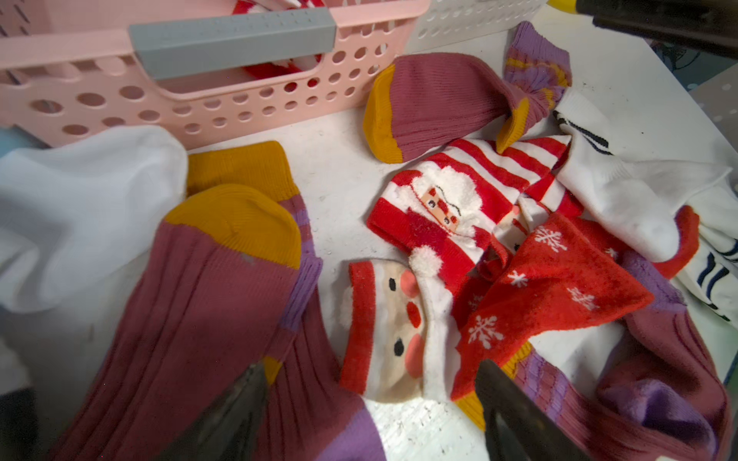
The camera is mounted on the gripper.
Operator: Along the tool's pointing axis, how far past the tip is the Santa-face sock at (395, 331)? I need it in cm. Reply in plain English.
Robot: Around 4.6 centimeters to go.
Operator: Along the tool's pointing axis, how far past the tip is the red snowflake sock at (551, 287)? I need it in cm. Reply in plain English.
Robot: Around 6.2 centimeters to go.
Operator: For alignment with the red snowflake sock at (551, 287), would you move the gripper left or right? Reply in plain English.
Robot: The red snowflake sock at (551, 287)? right.
Operator: To get my fingers lined up with the Santa-face sock at (395, 331), which way and how far do I move sideways? I need it in cm. Reply in plain English.
Robot: Best guess: 1.6 centimeters right.
